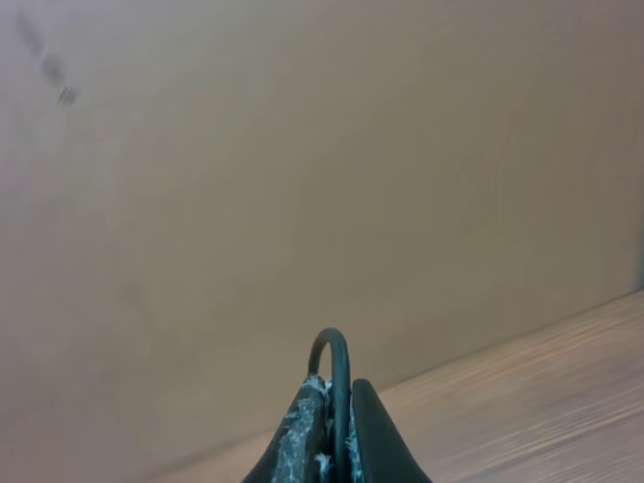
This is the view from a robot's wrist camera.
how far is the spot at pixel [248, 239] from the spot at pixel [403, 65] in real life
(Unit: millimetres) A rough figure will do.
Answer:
256
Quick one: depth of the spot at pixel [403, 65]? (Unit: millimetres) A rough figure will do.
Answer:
442
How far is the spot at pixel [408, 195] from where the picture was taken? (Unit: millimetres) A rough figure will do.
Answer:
516
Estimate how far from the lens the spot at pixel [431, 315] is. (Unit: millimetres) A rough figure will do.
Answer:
610
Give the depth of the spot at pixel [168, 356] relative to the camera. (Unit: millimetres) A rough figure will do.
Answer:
572
